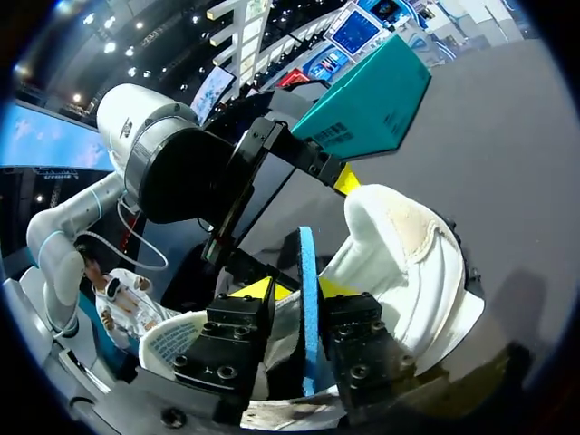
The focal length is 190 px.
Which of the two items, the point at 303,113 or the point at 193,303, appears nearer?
the point at 303,113

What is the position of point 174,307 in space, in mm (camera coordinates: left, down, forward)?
(1761, 1459, 2156)

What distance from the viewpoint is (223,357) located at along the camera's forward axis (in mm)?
51

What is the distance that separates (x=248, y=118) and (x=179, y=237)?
190.1 cm

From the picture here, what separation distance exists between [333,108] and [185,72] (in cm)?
647.8

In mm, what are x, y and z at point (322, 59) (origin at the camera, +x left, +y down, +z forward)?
(-1037, -5514, 5482)

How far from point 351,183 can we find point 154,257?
3.015 metres

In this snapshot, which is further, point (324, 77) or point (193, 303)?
point (324, 77)

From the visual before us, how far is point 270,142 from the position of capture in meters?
0.134

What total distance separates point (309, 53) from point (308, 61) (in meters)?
0.382

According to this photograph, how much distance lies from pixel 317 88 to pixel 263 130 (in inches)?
118.76

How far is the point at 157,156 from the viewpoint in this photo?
0.307 ft

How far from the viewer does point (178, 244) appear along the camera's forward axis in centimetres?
222.2

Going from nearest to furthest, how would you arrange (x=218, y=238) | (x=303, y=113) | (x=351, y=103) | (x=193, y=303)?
(x=218, y=238)
(x=351, y=103)
(x=303, y=113)
(x=193, y=303)

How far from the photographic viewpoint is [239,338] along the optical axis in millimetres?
62

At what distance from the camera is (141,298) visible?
84.6cm

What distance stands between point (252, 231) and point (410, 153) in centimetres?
68.3

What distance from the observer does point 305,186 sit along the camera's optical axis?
592mm

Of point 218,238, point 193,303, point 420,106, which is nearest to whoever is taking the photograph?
point 218,238

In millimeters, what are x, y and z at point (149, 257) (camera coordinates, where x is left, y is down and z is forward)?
(2131, 723, 2173)

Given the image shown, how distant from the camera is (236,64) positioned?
5109mm

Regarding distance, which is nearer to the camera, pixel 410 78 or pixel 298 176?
pixel 410 78

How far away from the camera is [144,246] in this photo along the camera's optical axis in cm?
217.4
